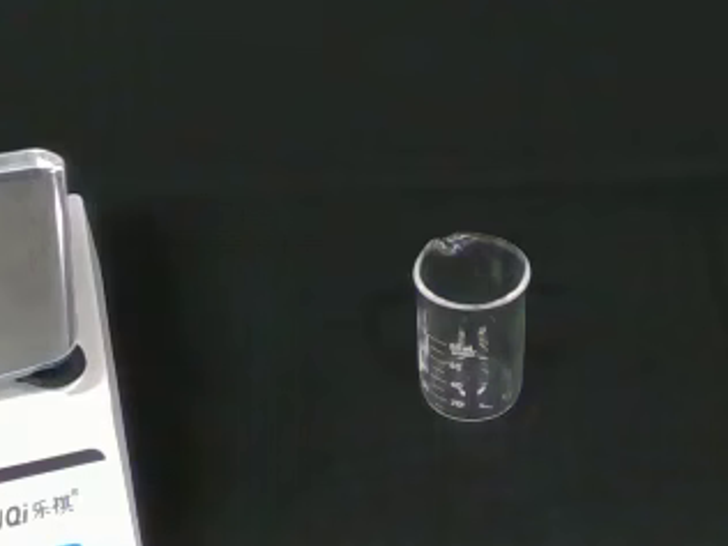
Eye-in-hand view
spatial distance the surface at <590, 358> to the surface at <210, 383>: 18.8 cm.
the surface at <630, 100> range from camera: 86.4 cm.
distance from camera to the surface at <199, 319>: 73.2 cm.
